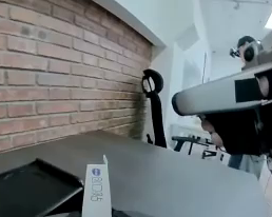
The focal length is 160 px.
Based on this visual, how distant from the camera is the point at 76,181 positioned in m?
0.25

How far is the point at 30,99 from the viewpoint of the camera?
0.52 meters

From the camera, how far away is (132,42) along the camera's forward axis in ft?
3.76

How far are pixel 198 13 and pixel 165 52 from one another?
0.56 m

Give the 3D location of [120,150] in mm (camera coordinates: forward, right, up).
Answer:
(645, -60, -172)

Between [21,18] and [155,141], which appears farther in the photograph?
[155,141]

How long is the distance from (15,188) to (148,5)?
118.7 cm

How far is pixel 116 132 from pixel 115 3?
0.77m

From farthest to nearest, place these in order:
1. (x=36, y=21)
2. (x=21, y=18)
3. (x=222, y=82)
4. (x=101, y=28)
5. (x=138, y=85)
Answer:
(x=138, y=85), (x=101, y=28), (x=36, y=21), (x=21, y=18), (x=222, y=82)

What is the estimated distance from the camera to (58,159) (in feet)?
1.52

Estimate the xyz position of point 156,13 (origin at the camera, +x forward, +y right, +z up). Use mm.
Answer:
(1133, 172, 696)

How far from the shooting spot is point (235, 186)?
0.47 m

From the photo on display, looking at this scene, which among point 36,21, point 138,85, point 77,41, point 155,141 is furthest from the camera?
point 138,85

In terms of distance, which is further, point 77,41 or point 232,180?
point 77,41

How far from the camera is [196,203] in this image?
1.176 ft

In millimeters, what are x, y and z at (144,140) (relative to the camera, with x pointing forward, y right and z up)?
(1478, 79, -296)

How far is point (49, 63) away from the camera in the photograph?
582 mm

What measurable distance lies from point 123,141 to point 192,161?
321mm

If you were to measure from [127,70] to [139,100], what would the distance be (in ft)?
1.02

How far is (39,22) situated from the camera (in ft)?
1.69

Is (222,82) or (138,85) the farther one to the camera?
(138,85)

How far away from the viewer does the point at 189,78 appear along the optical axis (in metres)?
2.35

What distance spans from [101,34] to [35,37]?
40.8 cm
